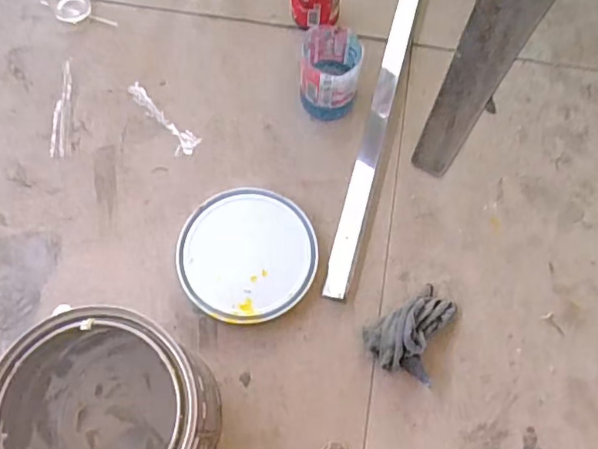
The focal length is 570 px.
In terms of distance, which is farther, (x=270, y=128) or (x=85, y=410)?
(x=270, y=128)

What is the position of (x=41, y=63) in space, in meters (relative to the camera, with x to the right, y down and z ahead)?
(-0.298, -0.186, 0.661)

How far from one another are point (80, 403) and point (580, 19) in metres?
0.687

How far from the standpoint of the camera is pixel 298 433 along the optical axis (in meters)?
0.530

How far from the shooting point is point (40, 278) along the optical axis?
1.904 feet

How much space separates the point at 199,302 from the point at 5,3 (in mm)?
447

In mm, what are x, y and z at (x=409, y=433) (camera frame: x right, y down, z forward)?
(103, 195, 535)

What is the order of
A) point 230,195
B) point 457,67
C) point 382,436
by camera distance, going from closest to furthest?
point 382,436 < point 230,195 < point 457,67

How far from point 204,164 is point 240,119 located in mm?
69

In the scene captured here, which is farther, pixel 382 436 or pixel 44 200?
pixel 44 200

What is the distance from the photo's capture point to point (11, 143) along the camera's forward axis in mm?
628

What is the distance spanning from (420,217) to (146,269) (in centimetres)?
28.9

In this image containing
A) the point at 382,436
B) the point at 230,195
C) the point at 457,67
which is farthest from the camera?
the point at 457,67

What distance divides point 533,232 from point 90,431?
0.479 m

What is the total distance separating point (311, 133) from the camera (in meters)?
0.636

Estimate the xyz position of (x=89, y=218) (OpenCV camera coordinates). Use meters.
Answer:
(-0.220, -0.006, 0.602)

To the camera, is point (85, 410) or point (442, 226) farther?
point (442, 226)

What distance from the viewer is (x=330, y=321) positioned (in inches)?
22.26

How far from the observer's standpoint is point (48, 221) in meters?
0.602

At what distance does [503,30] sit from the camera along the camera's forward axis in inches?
26.64

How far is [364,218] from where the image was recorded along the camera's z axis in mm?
596

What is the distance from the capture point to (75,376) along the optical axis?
53.8 centimetres

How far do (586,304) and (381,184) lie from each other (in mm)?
234
